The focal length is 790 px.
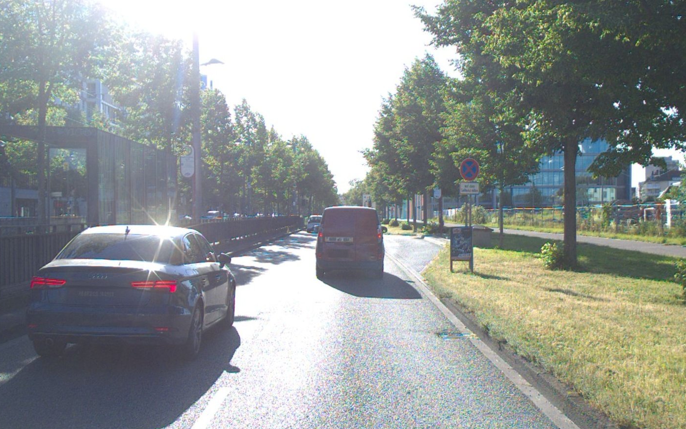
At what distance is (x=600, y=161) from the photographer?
1695cm

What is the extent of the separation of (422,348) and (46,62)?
29.0ft

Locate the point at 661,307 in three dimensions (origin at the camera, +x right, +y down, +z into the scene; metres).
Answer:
(5.02, 1.40, 12.40)

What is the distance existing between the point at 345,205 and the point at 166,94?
664 cm

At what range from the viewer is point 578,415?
631cm

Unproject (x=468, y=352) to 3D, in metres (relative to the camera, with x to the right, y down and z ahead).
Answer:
(1.50, 1.57, 9.41)

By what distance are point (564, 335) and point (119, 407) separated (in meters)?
5.11

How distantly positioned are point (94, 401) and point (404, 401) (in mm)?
2589

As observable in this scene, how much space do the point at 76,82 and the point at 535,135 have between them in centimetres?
1681

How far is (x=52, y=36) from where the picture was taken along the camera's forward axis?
14408 millimetres

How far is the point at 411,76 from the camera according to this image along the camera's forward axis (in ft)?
177

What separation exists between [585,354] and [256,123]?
3700 centimetres

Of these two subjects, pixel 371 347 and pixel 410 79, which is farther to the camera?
pixel 410 79

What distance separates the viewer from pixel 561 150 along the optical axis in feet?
78.9

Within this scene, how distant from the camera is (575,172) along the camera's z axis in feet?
78.7

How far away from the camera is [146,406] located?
21.5 feet

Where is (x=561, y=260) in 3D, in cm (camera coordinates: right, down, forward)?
(670, 135, 2415)

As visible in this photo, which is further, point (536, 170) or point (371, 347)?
point (536, 170)

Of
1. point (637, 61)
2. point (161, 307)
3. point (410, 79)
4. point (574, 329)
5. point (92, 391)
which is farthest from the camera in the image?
point (410, 79)

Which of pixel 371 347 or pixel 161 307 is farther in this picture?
pixel 371 347

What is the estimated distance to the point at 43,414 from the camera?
6.14 m

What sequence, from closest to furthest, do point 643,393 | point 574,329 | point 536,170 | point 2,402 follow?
point 643,393 → point 2,402 → point 574,329 → point 536,170

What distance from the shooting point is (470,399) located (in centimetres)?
695
